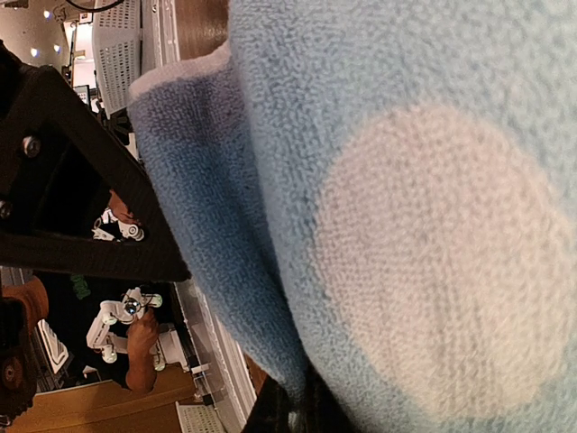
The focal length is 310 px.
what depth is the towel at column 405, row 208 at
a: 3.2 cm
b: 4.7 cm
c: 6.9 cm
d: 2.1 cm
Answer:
b
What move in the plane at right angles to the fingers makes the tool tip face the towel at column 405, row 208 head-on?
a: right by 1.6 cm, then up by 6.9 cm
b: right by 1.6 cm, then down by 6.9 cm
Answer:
a
